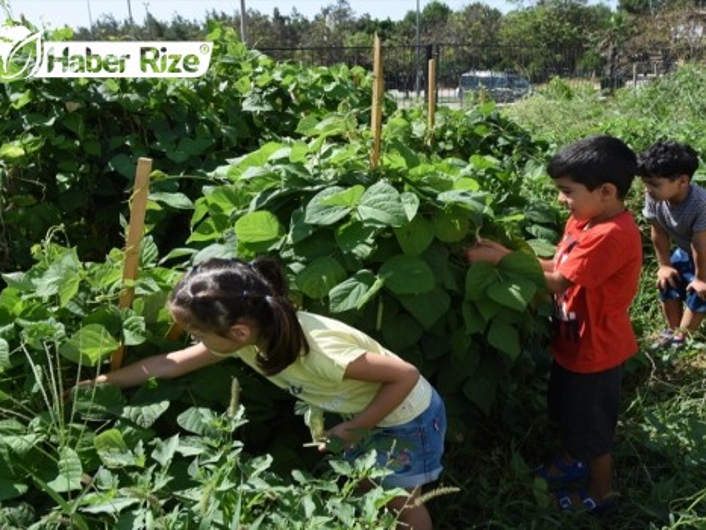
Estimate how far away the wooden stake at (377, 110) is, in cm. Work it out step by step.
Opposite edges: (379, 36), (375, 169)
True size ≈ 37.4 cm
Size in pixels = √((379 − 375)² + (169 − 36)²) = 133 px
Focal length ≈ 750 px
Distance = focal length × true size ÷ size in pixels = 750 × 37.4 ÷ 133 = 210.9 cm
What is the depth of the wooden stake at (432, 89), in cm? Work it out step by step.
Opposite edges: (432, 57), (432, 129)
True size ≈ 29.3 cm
Size in pixels = 129 − 57 = 72 px
Distance = focal length × true size ÷ size in pixels = 750 × 29.3 ÷ 72 = 305.2 cm
